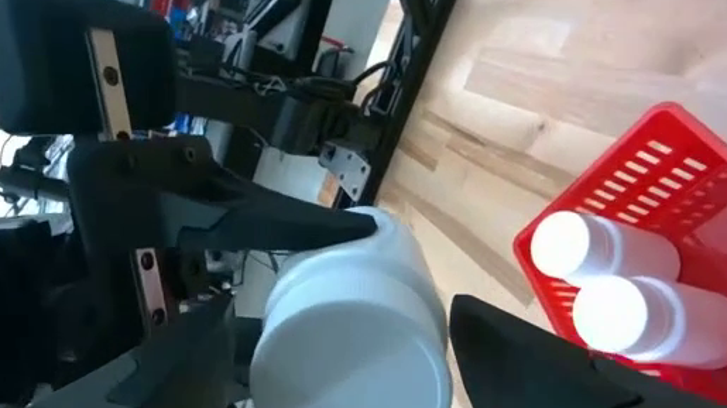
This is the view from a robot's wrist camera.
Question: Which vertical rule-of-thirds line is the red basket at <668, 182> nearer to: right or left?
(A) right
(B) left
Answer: A

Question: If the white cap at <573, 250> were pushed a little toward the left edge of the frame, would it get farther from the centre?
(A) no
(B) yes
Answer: A

